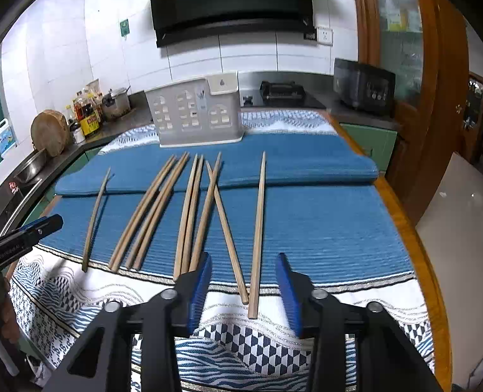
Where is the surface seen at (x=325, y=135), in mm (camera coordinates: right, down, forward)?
(184, -135, 387)

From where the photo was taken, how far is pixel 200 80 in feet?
0.997

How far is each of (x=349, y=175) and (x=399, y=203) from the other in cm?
9.7

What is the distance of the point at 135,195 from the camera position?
29.6 centimetres

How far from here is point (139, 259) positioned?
192 millimetres

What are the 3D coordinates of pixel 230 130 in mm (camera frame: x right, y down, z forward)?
(-21, -130, 374)

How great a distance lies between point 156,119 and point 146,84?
996 mm

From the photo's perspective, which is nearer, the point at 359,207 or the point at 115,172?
the point at 359,207

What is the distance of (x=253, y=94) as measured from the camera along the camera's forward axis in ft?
2.988

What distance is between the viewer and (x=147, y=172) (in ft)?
1.090

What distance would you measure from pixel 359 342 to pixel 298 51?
4.166ft

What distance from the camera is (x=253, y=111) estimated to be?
548mm

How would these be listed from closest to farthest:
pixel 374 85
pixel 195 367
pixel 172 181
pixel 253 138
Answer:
1. pixel 195 367
2. pixel 172 181
3. pixel 253 138
4. pixel 374 85

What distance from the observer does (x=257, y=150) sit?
0.353m

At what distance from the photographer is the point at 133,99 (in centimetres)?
108.4

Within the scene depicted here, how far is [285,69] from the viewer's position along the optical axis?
3.179 feet

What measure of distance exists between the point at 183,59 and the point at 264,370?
1345mm

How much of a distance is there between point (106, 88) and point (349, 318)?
5.424 feet

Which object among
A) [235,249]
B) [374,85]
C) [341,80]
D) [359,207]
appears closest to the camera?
[235,249]

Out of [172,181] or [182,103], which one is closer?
[172,181]

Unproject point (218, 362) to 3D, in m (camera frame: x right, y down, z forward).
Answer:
(-0.019, 0.131, 0.112)

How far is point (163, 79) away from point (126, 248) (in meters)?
1.217

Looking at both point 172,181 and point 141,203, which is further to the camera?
point 172,181
